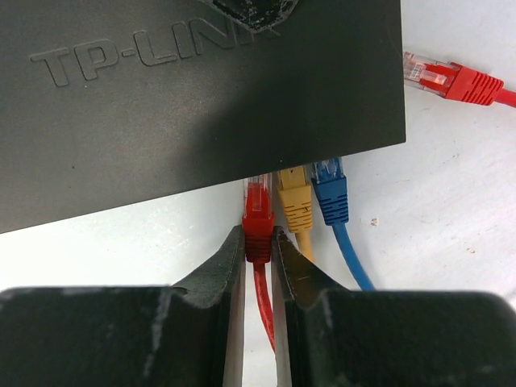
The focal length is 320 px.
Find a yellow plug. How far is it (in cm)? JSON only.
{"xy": [294, 189], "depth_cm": 13.6}
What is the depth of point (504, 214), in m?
0.166
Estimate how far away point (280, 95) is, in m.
0.112
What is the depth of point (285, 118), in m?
0.114
